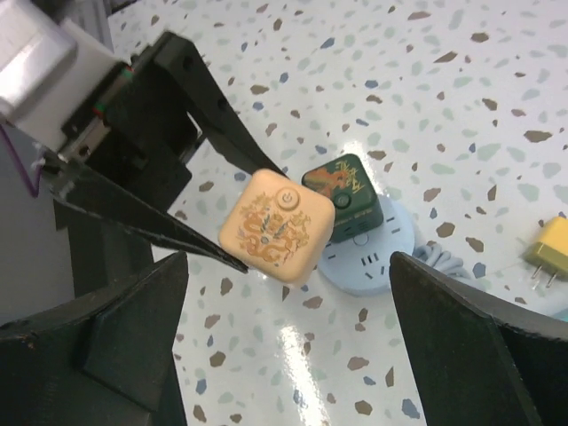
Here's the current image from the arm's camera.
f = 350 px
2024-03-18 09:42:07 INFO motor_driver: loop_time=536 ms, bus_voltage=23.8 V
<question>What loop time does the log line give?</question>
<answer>The loop time is 536 ms.</answer>
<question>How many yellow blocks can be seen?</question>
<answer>There is one yellow block.</answer>
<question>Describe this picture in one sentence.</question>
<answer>A black two-fingered gripper is holding an orange object with a gold pattern over a white speckled surface, with a dark green object, a pale blue round item and a yellow block nearby.</answer>
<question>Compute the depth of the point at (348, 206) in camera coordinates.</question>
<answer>29.2 cm</answer>
